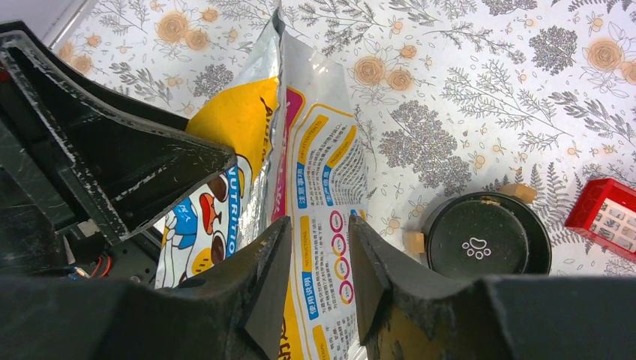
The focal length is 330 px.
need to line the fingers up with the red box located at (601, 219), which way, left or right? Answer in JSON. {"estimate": "right"}
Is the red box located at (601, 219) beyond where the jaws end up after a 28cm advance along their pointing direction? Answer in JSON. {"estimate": false}
